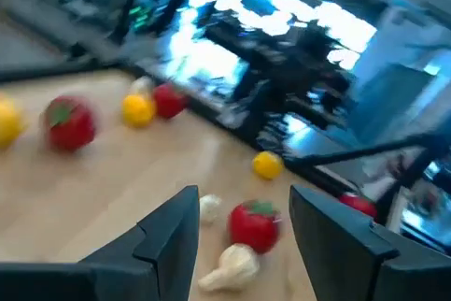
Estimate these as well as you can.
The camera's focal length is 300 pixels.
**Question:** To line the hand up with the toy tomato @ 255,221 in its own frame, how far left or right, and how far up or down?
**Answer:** 3.8 cm right and 15.4 cm down

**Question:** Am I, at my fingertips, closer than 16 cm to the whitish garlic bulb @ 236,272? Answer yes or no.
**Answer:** no

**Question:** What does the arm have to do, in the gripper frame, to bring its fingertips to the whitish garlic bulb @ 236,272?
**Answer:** 1.1 cm right, 16.7 cm down and 15.0 cm forward

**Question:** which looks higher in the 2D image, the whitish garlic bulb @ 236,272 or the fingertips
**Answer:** the fingertips

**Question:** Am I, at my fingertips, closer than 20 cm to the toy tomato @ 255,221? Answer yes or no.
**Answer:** no

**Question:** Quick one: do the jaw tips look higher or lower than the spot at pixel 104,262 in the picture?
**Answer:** higher

